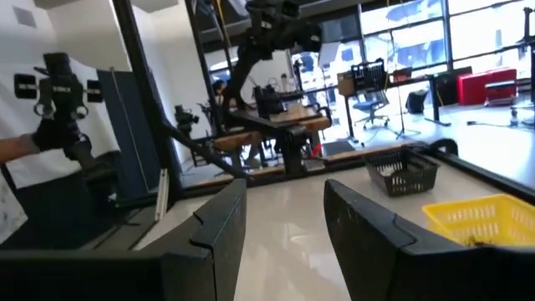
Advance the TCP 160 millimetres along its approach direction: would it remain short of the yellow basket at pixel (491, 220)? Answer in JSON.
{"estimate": true}
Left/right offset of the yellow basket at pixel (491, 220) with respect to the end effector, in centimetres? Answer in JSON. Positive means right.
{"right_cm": 30.1}
